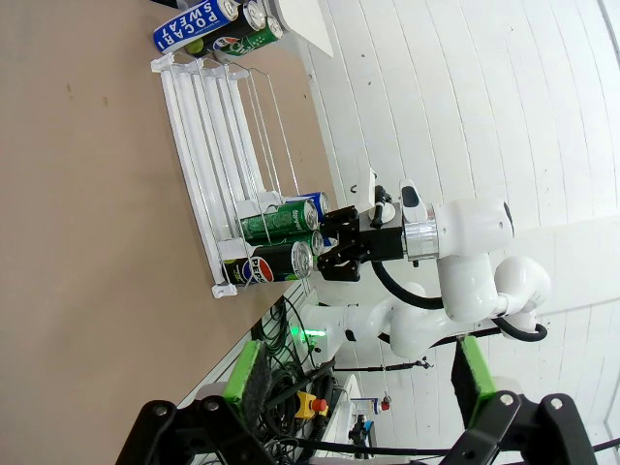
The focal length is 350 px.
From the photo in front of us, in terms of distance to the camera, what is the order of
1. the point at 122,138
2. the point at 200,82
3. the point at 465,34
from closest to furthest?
the point at 122,138 → the point at 200,82 → the point at 465,34

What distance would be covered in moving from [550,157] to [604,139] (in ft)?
1.287

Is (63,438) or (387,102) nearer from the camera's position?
(63,438)

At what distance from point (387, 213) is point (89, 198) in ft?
1.297

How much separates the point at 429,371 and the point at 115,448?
2.215 m

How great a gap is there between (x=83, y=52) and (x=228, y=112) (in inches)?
12.24

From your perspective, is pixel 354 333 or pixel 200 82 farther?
pixel 354 333

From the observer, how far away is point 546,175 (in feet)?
5.390

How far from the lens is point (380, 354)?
2.193 meters

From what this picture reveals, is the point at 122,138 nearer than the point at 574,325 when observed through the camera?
Yes

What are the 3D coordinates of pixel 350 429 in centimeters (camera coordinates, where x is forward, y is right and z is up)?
(116.1, 15.6, -71.7)

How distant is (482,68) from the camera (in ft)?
5.298

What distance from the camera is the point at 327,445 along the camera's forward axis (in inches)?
28.84

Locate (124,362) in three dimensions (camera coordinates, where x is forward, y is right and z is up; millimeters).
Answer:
(354, -215, -148)

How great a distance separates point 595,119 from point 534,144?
0.452m

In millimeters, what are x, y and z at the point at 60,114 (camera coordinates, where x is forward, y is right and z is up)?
(307, -277, 136)

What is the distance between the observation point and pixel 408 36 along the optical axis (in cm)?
170.0

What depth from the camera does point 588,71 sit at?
137.6 cm

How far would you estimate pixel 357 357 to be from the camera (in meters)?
2.254

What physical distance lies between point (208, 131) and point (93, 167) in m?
0.238

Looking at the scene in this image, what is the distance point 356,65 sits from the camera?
1848 mm

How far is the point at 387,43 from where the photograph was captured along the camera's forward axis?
1.750m

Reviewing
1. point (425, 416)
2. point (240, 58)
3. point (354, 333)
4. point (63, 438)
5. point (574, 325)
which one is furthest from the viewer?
point (425, 416)
